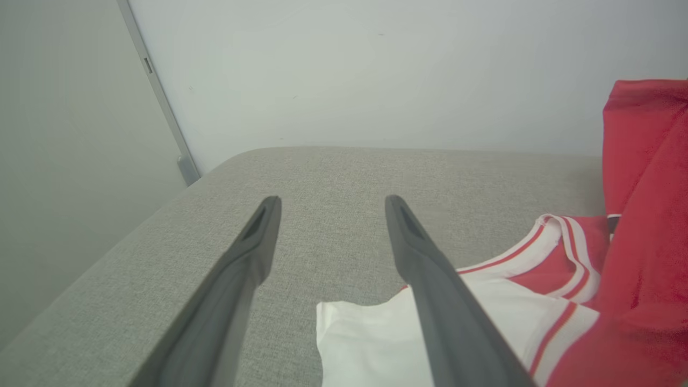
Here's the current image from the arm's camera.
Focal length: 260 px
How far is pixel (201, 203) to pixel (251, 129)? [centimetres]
41.0 centimetres
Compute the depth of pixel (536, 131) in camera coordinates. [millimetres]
536 millimetres
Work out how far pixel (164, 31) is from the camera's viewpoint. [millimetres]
628 millimetres
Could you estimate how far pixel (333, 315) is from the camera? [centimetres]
19.5 centimetres
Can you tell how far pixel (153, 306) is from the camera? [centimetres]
22.4 centimetres
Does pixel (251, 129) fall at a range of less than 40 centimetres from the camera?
no
